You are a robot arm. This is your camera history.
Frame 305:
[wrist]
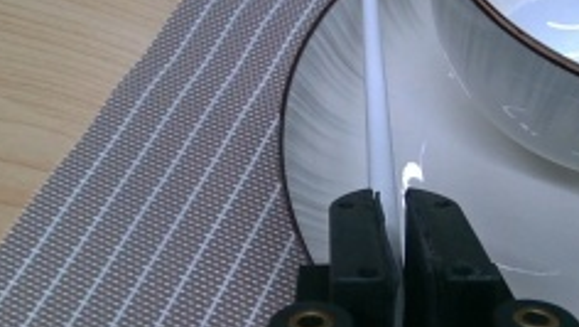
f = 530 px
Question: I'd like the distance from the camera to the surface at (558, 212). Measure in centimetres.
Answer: 15.8 cm

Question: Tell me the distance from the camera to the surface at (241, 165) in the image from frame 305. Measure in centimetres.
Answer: 18.9 cm

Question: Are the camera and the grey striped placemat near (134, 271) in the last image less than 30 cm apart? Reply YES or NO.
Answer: YES

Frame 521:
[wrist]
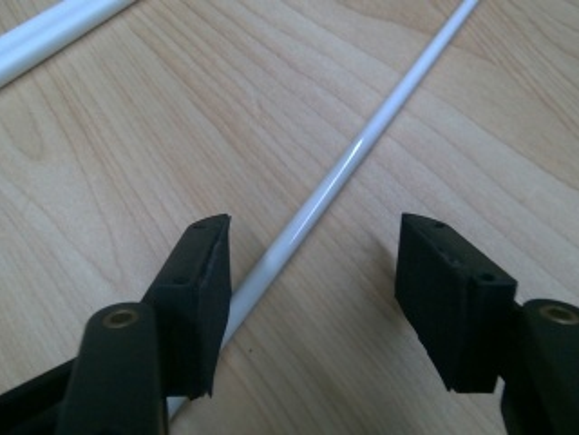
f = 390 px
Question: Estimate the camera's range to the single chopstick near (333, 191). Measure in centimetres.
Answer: 11.6 cm

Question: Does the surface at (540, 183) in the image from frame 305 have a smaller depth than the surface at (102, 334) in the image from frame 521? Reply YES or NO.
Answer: NO

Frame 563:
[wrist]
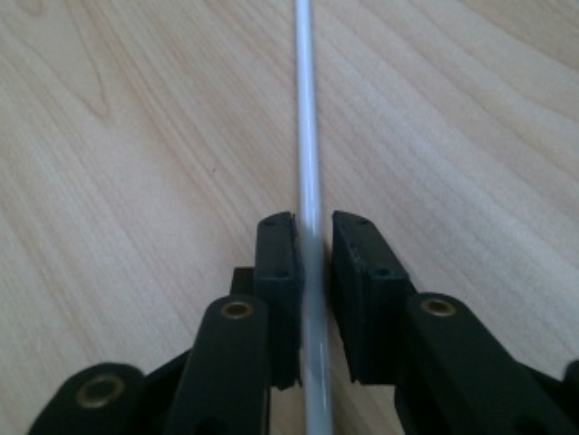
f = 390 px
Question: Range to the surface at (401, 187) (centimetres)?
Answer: 11.6 cm

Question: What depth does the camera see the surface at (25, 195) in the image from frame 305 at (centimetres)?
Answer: 19.4 cm

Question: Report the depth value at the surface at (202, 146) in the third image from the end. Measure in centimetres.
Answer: 19.5 cm

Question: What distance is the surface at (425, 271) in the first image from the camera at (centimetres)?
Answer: 7.9 cm

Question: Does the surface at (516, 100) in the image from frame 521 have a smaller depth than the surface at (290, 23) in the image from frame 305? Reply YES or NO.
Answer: YES

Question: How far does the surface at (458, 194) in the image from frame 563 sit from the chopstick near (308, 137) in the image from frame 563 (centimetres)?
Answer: 4.7 cm

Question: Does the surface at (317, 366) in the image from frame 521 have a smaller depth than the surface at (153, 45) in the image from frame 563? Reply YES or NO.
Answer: YES

